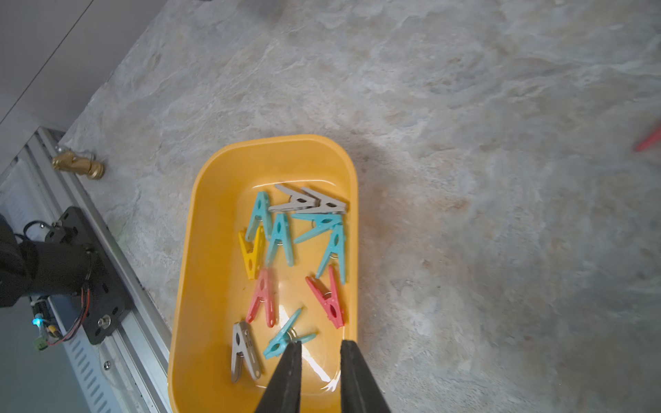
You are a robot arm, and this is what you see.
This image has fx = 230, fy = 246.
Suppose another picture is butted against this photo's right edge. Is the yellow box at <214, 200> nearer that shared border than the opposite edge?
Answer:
no
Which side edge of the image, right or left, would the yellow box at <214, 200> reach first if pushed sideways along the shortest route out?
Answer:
left
